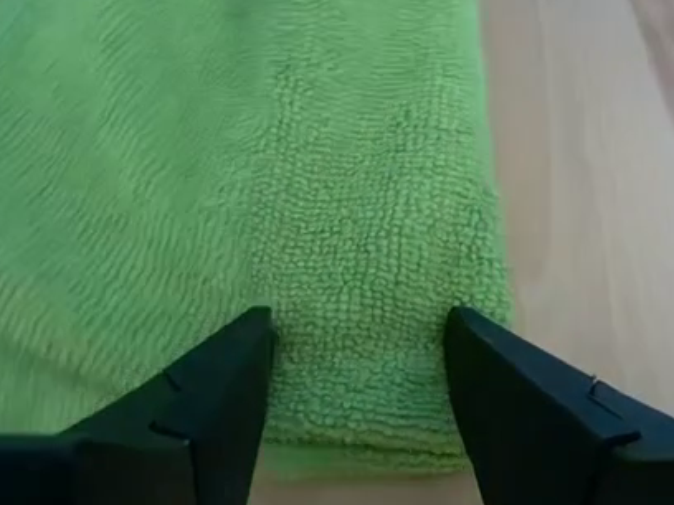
what is distance of pixel column 250, row 279 to the camera
=> From the viewpoint of this photo, pixel column 250, row 279 is 0.11 m away.
Say the depth of pixel column 441, row 416.
=> From the lens, pixel column 441, row 416 is about 0.10 m away.
Tell me how far into the scene pixel column 60, row 335 sits, measured from the camera.
=> Pixel column 60, row 335 appears at a camera distance of 0.11 m.
Please report the distance between the lens and pixel column 232, row 221.
=> Pixel column 232, row 221 appears at a camera distance of 0.12 m.
Find the distance between pixel column 486, row 495 and the camera.
=> Pixel column 486, row 495 has a depth from the camera of 0.09 m.
the depth at pixel column 397, row 413?
=> Pixel column 397, row 413 has a depth from the camera of 0.10 m.
I'm wondering how far pixel column 397, row 413 is from pixel column 253, row 269.
=> The straight-line distance between pixel column 253, row 269 and pixel column 397, row 413 is 0.04 m.
How far is pixel column 253, row 269 from me, looking through this camera?
=> In this image, the depth of pixel column 253, row 269 is roughly 0.11 m.
